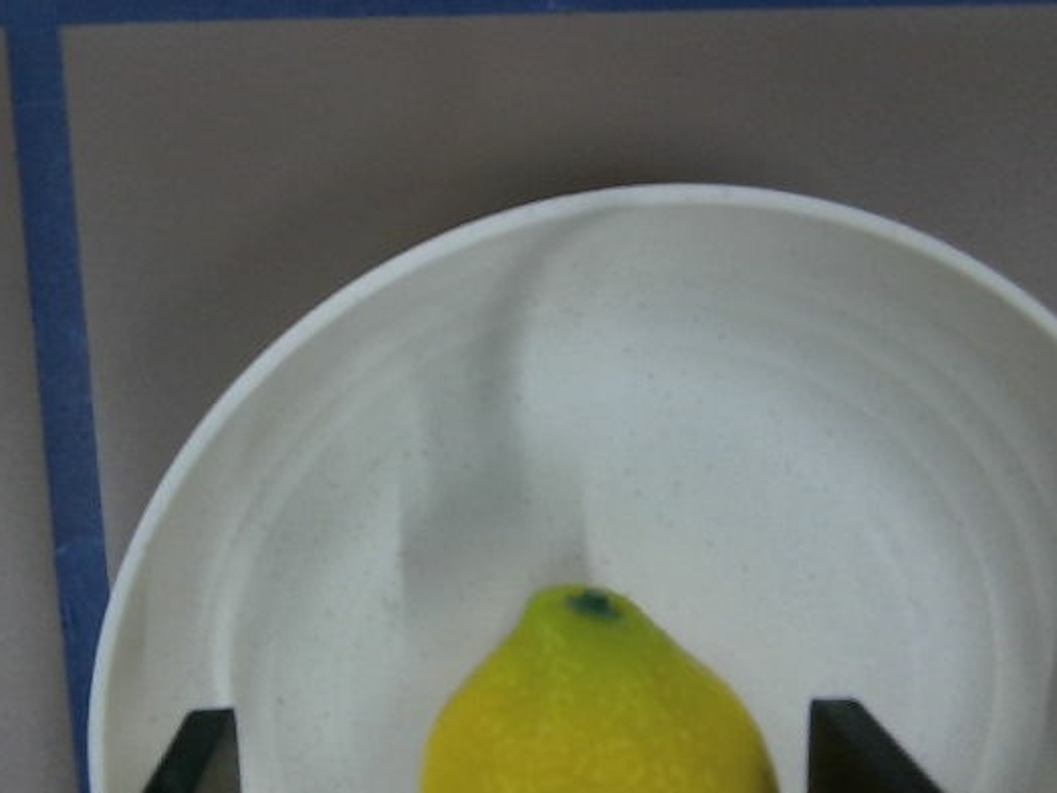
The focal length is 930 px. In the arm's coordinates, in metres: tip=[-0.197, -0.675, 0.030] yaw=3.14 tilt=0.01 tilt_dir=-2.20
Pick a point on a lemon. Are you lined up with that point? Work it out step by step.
Lemon: pixel (606, 753)
Going straight down, the gripper lands at: (519, 731)
Error right in the picture ≈ 0.010 m
Error up in the picture ≈ 0.010 m (measured parallel to the ground, though from here the point appears below the landing spot)
Picture right, in the arm's axes = (cos(yaw), sin(yaw)) = (cos(3.14), sin(3.14)) = (-1.000, 0.002)
Picture up, in the arm's axes = (-sin(yaw), cos(yaw)) = (-0.002, -1.000)
Move = error right · picture right + error up · picture up = 0.010 · (-1.000, 0.002) + 0.010 · (-0.002, -1.000) = (-0.010, -0.010) m
Target = tip + move = (-0.197, -0.675) + (-0.010, -0.010) = (-0.207, -0.685) m
Distance to move = √((-0.010)² + (-0.010)²) = 0.014 m
Lined up (within 0.02 m)? 0.014 < 0.02, so yes
